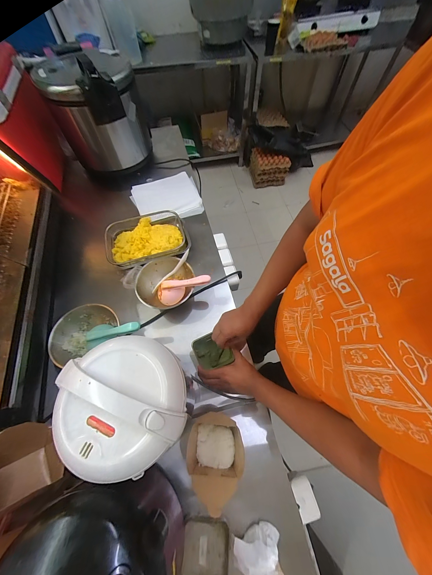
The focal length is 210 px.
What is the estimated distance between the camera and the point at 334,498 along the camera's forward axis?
0.67 meters

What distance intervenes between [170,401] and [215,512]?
243 millimetres

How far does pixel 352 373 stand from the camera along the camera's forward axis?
218 mm

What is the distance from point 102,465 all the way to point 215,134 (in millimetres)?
2765

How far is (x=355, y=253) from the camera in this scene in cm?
21.4

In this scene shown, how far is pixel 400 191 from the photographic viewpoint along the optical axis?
18.0 cm

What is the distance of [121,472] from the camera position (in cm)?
35.6

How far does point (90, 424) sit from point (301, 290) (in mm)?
441

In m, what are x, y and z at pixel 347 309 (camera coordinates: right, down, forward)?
(0.149, 0.025, 0.240)

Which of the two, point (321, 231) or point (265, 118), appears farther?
point (265, 118)

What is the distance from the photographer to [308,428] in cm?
38.5

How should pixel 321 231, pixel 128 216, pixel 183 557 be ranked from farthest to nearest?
pixel 128 216 → pixel 183 557 → pixel 321 231

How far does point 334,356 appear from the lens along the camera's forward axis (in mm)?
261

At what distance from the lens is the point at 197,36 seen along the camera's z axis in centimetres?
177.4

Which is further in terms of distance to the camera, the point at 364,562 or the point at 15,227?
the point at 15,227

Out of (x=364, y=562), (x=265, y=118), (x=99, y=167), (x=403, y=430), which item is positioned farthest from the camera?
(x=265, y=118)

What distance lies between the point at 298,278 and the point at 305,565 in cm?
64.0

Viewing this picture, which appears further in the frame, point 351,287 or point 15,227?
point 15,227

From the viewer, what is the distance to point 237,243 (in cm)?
179.5

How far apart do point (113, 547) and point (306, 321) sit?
42.5 centimetres

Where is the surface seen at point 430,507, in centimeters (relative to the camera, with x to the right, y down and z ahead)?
(20.3, 20.8, 19.9)

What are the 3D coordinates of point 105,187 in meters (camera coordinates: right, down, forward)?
(-0.552, -0.500, 1.055)

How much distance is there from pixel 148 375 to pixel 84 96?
37.71 inches
